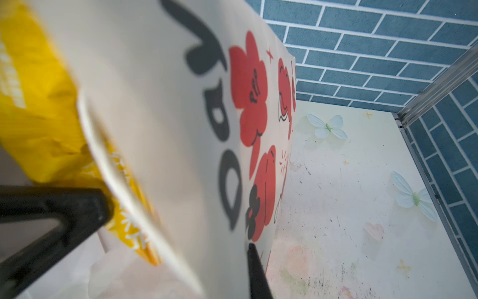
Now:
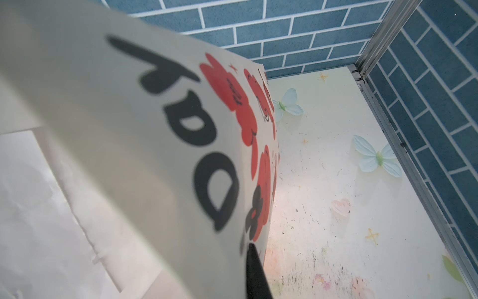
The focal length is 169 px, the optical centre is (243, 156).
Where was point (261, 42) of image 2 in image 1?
[324, 69]
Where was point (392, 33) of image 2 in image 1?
[440, 95]
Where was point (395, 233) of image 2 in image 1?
[427, 273]
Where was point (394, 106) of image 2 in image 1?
[431, 158]
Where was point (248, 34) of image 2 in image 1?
[316, 59]
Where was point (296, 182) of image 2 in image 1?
[333, 195]
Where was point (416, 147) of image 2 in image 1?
[451, 201]
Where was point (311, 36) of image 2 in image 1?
[368, 76]
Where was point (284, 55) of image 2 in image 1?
[338, 86]
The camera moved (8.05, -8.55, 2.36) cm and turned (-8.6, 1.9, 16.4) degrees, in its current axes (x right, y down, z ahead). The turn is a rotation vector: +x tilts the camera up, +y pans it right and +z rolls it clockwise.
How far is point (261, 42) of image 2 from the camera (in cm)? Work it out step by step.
Match in image 1: (324, 69)
Lens distortion: small, but non-square pixels can throw off triangulation
Depth by eye ≈ 38.7 cm
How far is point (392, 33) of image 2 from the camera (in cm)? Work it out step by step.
Match in image 1: (440, 95)
Lens distortion: small, but non-square pixels can throw off triangulation
Depth by eye ≈ 40.2 cm
